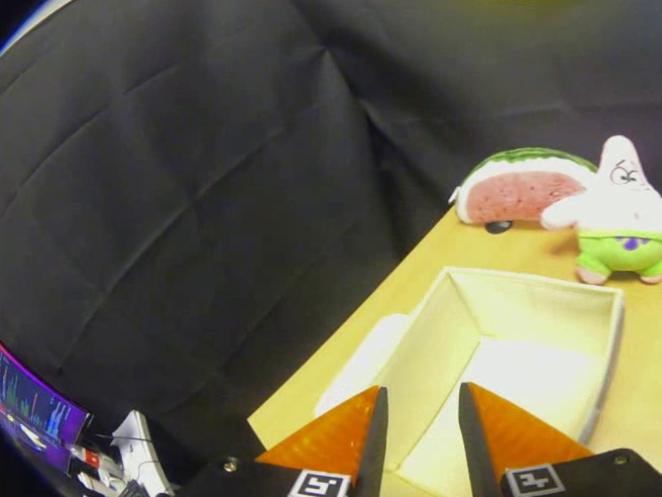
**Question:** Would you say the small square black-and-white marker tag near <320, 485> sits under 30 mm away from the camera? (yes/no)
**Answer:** No.

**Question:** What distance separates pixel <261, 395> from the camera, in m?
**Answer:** 0.929 m.

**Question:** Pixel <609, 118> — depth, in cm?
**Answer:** 40.8 cm.

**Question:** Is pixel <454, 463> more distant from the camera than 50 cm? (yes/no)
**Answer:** No.

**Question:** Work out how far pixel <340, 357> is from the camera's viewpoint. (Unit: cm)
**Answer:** 56.4 cm.

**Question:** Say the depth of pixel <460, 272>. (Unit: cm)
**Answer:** 33.1 cm.

